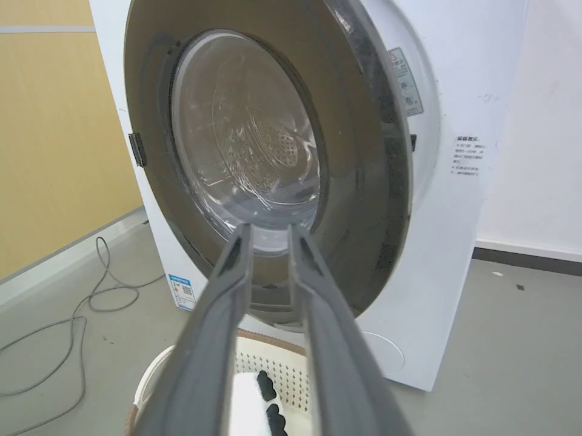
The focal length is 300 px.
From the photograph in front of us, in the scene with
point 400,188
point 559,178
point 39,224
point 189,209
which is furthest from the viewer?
point 39,224

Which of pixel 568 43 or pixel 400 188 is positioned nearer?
pixel 400 188

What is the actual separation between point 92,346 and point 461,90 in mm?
923

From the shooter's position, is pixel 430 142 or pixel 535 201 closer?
pixel 430 142

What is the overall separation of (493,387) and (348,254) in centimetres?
55.0

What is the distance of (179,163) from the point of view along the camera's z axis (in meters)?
0.525

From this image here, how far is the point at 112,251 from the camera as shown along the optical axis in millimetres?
1126

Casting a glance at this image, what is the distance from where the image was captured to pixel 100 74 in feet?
3.332

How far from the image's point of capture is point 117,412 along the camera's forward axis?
57.1 cm

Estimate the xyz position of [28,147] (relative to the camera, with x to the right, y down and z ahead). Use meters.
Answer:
(-0.836, -0.226, 0.858)

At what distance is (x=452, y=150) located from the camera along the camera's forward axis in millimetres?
366

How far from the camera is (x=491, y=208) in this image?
871 mm

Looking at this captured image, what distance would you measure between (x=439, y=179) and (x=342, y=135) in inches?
7.62

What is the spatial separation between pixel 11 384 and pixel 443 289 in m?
0.941

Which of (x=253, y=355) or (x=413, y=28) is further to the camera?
(x=253, y=355)

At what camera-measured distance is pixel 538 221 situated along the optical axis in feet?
2.760

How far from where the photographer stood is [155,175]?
21.30 inches

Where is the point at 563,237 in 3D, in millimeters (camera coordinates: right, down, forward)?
(733, 51, 835)

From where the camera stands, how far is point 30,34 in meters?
0.805

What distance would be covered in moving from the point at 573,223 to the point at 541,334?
1.057 ft

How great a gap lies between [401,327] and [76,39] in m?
1.283

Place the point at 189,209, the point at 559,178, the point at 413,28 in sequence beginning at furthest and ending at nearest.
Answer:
the point at 559,178 > the point at 189,209 > the point at 413,28

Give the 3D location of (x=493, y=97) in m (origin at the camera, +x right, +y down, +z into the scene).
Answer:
(0.216, -0.129, 0.327)
